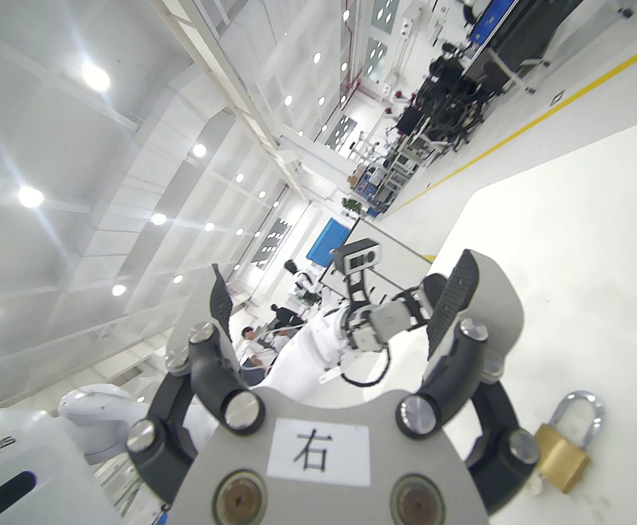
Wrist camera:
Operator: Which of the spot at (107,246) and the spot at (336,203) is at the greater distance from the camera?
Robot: The spot at (336,203).
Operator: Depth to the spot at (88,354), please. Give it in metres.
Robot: 3.65 meters.
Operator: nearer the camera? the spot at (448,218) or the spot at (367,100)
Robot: The spot at (448,218).
